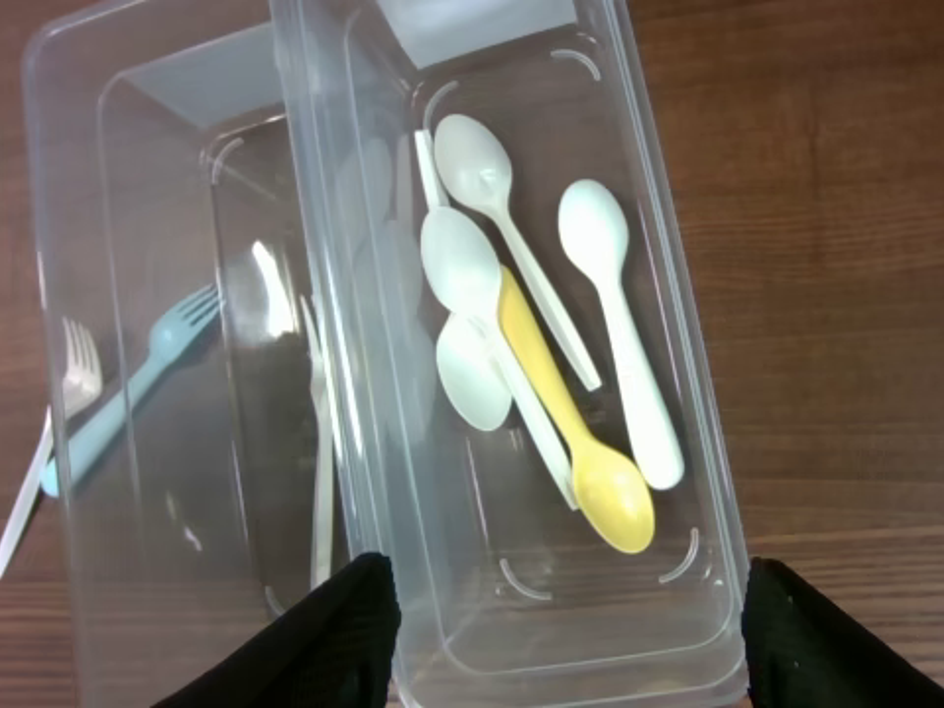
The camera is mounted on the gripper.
From the hand's current position, the white fork @ (83,380) is to the left.
Measured from the fingertips, the white spoon @ (589,217) is 23.9 cm away.
Only counting the approach direction, the white fork @ (83,380) is forward of the fingertip plane by 26.3 cm.
The horizontal offset in the image from the tool tip to the light blue fork @ (183,323) is 22.6 cm left.
The fingertips would come level with the yellow spoon @ (610,490) after a forward move of 17.2 cm.
Measured against the claw, the yellow spoon @ (610,490) lies right.
